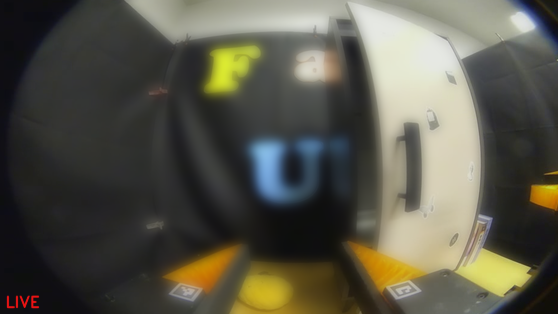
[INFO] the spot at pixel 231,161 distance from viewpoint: 832 millimetres
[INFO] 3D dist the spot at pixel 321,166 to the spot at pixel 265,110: 374 millimetres
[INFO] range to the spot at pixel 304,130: 828 millimetres
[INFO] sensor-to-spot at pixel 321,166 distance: 807 millimetres
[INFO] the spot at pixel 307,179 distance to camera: 809 millimetres
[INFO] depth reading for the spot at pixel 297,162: 816 millimetres
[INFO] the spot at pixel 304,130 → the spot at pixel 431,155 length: 565 millimetres
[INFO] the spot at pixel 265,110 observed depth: 844 millimetres
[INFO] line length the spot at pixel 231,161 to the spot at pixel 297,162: 285 millimetres
